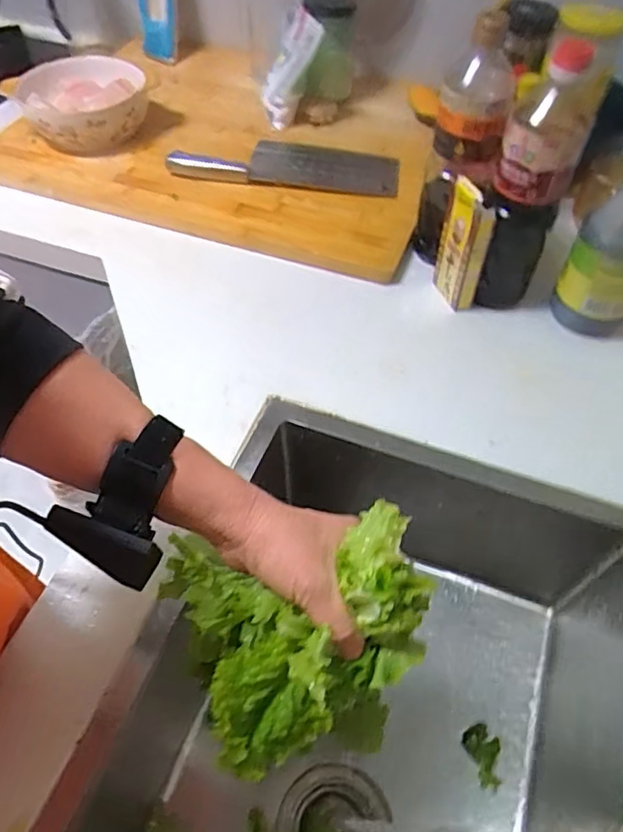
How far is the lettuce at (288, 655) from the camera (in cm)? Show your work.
Edges: (193, 654), (432, 593)
True span ≈ 15.5 cm
Span in the image = √((432 − 193)² + (654 − 593)²) = 247 px
Focal length ≈ 560 px
Depth = focal length × true span ÷ span in the image = 560 × 15.5 ÷ 247 = 35.1 cm
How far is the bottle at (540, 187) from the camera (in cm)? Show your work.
Edges: (583, 39), (479, 307)
True span ≈ 30.2 cm
Span in the image = √((583 − 479)² + (307 − 39)²) = 287 px
Depth = focal length × true span ÷ span in the image = 560 × 30.2 ÷ 287 = 58.9 cm
